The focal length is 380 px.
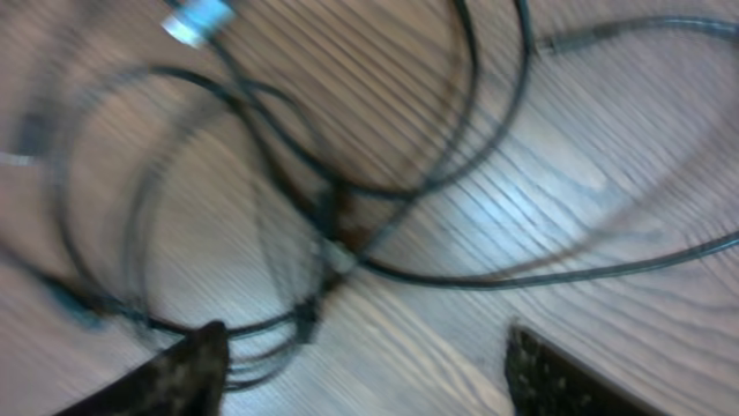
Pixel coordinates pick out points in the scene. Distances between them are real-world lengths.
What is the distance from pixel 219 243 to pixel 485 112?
0.582 feet

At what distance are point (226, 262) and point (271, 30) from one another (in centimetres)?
14.3

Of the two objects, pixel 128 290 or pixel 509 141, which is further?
pixel 128 290

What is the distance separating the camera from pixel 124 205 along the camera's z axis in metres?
0.24

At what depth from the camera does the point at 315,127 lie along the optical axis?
0.22m

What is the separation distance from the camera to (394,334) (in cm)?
22.8

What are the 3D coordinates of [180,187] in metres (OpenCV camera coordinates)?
(-0.119, -0.013, 0.233)

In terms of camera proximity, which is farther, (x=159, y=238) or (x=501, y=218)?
(x=159, y=238)

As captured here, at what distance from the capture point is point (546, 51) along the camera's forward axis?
204mm

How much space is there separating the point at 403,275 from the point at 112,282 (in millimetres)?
191

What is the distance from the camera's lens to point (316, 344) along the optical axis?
0.23 meters

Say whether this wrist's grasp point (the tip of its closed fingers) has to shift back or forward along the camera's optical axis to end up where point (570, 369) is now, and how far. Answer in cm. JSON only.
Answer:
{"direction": "back", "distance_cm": 2.6}

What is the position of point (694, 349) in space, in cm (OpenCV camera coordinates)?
(18.3, 7.9, 21.0)

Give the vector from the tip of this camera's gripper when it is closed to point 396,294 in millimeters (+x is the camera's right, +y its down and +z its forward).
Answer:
(16, 17, 130)

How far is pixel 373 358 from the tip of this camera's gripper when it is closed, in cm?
14.7

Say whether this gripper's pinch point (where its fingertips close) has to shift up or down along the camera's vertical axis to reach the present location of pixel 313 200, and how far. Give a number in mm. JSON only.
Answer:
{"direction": "up", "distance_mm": 39}

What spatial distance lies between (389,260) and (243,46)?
15.4 cm

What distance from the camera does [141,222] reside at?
0.24 meters

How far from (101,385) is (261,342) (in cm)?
12.2

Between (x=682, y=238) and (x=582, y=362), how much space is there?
89 millimetres

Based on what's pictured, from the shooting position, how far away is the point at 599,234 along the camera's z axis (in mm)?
210

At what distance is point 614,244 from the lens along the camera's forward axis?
0.21m

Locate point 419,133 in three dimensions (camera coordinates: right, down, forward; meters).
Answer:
(0.028, -0.043, 0.215)

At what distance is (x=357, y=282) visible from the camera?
22.7 cm

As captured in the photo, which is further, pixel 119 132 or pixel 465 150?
pixel 119 132
